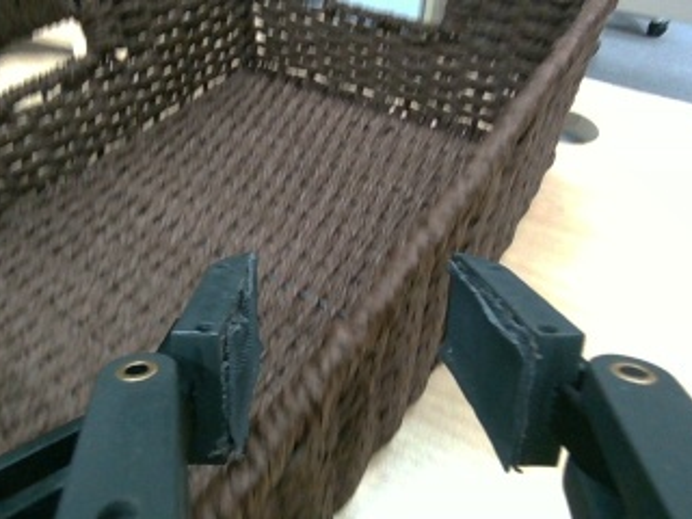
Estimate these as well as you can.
[request] Depth to the point at column 3, row 83, please. Answer in meters.
[reply] 0.376m
[request] Depth to the point at column 416, row 132, please. Answer in meters.
[reply] 0.342m
[request] Depth to the point at column 658, row 48, please. Answer in meters.
[reply] 1.782m
[request] Depth to the point at column 675, row 312, please. Answer in meters.
[reply] 0.256m
[request] Depth to the point at column 232, row 470, please. Answer in meters.
[reply] 0.077m
[request] Depth to the point at column 126, row 191, please. Answer in meters.
[reply] 0.294m
[request] Along the viewing direction, how far away is the point at column 44, row 364? Answer in meters.
[reply] 0.212m
